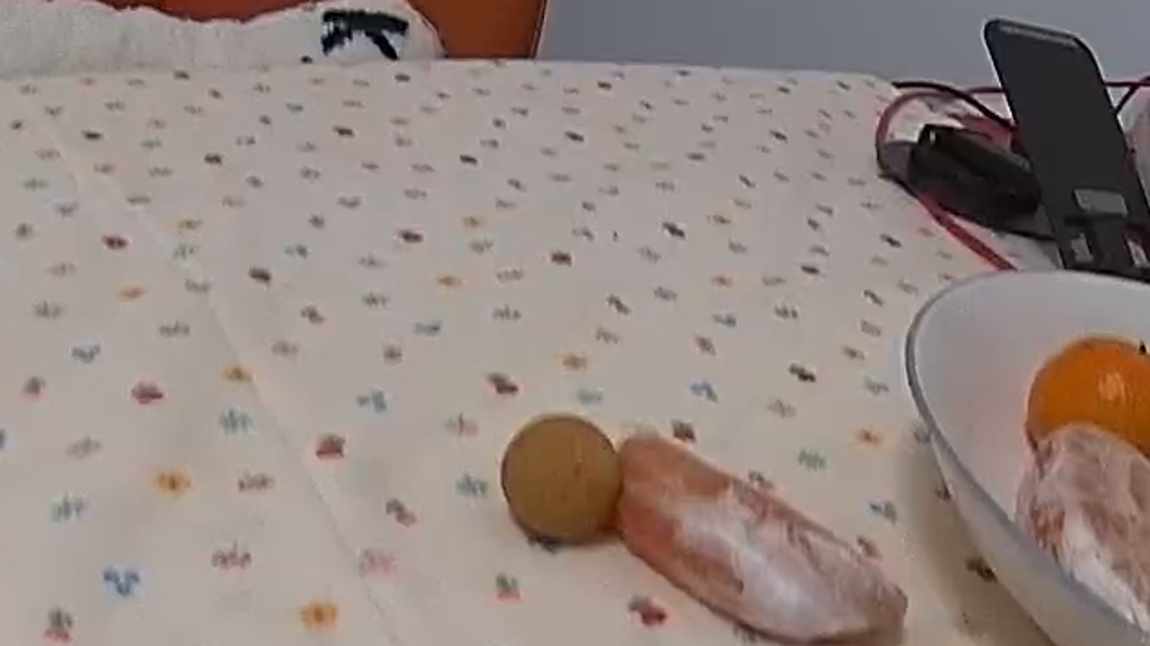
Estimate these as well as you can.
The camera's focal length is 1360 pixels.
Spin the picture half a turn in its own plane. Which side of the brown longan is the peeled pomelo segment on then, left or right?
Left

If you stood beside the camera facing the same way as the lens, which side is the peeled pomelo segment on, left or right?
Right

